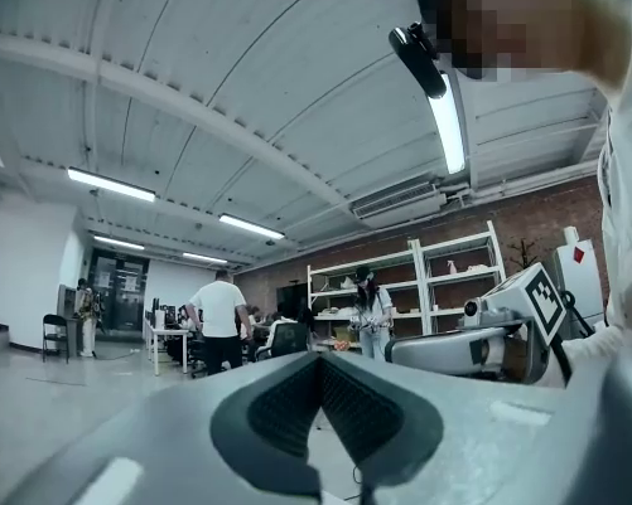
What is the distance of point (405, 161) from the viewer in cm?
222.2

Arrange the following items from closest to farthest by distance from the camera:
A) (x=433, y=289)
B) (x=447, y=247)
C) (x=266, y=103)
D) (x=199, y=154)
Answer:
(x=266, y=103) < (x=199, y=154) < (x=447, y=247) < (x=433, y=289)

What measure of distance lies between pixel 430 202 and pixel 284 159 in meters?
2.123

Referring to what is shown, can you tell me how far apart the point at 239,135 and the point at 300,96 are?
69.7 centimetres

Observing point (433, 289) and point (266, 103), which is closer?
point (266, 103)

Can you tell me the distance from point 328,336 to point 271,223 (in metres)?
2.597

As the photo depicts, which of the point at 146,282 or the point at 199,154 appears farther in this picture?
the point at 146,282

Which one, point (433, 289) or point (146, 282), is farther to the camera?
point (146, 282)

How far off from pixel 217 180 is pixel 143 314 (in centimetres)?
508.7

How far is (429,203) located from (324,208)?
174.5cm

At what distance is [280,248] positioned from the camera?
16.822 feet

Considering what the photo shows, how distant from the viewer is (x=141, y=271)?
4.565m

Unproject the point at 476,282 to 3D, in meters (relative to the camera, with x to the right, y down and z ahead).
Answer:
(2.300, 0.422, 2.246)

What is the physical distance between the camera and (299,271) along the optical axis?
470.0cm

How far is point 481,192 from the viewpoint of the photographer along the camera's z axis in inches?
84.88

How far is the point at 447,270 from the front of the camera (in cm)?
257.4

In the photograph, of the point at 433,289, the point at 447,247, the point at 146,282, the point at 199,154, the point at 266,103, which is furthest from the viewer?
the point at 146,282

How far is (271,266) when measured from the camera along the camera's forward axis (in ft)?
18.204

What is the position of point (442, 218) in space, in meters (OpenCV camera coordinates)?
(2.064, -0.569, 2.777)

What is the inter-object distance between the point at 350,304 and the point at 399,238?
152.2cm

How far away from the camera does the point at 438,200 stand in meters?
2.471

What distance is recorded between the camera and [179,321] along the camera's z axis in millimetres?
3031

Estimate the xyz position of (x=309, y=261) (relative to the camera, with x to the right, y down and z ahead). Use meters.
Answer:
(-0.151, 0.213, 4.561)
